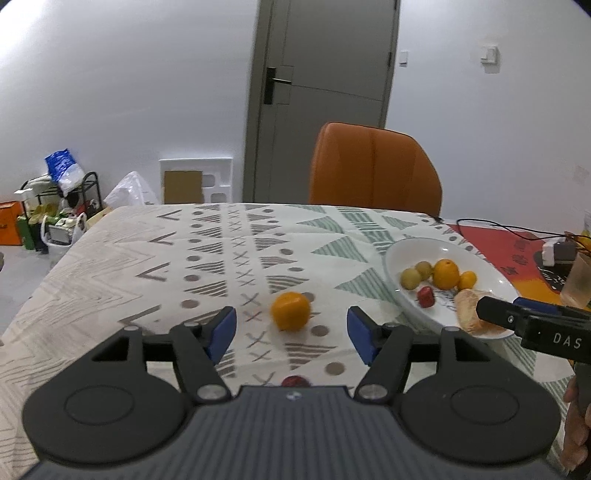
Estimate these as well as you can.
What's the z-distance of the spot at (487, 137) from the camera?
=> Its depth is about 85.1 cm.
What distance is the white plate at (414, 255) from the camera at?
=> The camera is 36.3 cm from the white plate at (414, 255).
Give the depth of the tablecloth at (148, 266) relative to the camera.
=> The camera is 31.3 cm from the tablecloth at (148, 266).
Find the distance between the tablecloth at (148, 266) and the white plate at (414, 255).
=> Around 35.7 cm.
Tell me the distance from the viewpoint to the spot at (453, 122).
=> That's 104.0 cm.
